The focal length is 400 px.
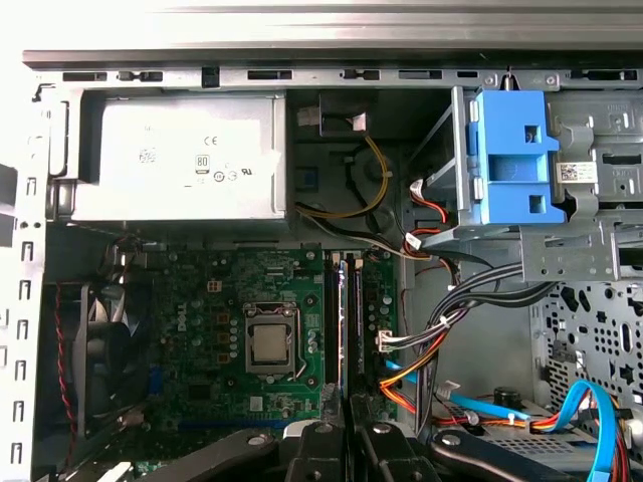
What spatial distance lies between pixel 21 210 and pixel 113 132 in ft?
0.226

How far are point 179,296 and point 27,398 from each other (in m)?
0.167

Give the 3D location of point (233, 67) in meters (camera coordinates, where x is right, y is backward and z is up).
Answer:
(-0.052, -0.240, 0.108)

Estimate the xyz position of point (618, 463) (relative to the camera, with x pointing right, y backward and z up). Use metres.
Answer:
(0.184, -0.244, -0.134)

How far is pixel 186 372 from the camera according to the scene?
37.1cm

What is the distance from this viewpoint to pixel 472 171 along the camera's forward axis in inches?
9.62

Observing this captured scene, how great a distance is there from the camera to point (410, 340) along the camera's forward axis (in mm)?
331

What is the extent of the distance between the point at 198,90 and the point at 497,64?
184mm

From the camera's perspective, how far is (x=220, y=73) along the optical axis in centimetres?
24.0

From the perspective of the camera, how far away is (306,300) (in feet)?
1.243

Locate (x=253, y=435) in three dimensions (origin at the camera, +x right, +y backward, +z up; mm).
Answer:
(-17, -103, -49)

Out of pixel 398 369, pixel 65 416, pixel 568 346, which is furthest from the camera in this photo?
pixel 568 346

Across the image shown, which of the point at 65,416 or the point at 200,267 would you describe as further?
the point at 200,267

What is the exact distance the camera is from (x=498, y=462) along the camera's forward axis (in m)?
0.087

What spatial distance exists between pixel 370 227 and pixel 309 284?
0.082 meters

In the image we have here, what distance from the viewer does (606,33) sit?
9.32 inches

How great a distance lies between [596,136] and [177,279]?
1.151 feet

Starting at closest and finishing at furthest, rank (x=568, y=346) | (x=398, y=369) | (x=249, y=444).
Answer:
1. (x=249, y=444)
2. (x=398, y=369)
3. (x=568, y=346)

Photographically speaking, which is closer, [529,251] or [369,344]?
[529,251]

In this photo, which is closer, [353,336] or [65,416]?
[65,416]

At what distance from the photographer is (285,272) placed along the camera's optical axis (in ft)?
1.250

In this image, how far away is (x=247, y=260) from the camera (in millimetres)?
382

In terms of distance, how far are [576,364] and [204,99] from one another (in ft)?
1.206
